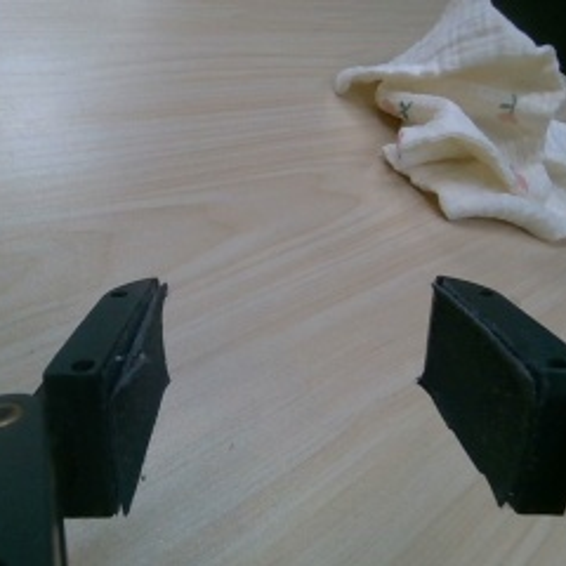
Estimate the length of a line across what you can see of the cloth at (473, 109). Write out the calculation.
Real size ≈ 15.3 cm
Edge pixels: (422, 37), (564, 237)
Size in pixels = √((564 − 422)² + (237 − 37)²) = 245 px
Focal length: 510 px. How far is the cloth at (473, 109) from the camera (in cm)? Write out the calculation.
Distance = focal length × real size / size in pixels = 510 × 15.3 / 245 = 31.8 cm
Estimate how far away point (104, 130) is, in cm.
24.0
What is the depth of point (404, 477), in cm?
17.7
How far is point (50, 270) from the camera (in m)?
0.18
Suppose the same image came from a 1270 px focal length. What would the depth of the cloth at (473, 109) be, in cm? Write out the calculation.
Distance = focal length × real size / size in pixels = 1270 × 15.3 / 245 = 79.3 cm
